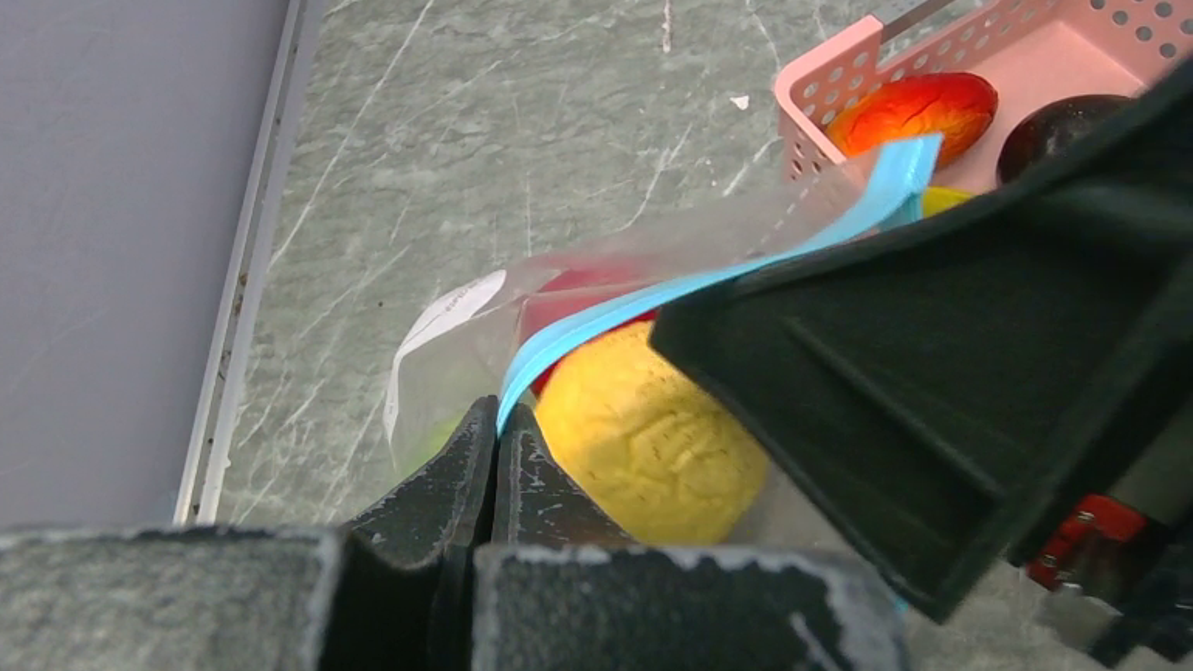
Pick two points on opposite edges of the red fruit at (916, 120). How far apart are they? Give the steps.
Actual size: about 7.7 cm
Opposite edges: (832, 120), (990, 120)
Size in the image = 990 - 832 = 158 px
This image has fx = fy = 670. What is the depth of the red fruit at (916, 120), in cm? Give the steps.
Distance = focal length * actual size / size in the image = 670 * 7.7 / 158 = 32.7 cm
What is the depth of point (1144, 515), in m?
0.10
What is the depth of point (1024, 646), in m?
0.29
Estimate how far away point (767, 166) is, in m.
0.40
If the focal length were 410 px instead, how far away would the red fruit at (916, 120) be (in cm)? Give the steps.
Distance = focal length * actual size / size in the image = 410 * 7.7 / 158 = 20.0 cm
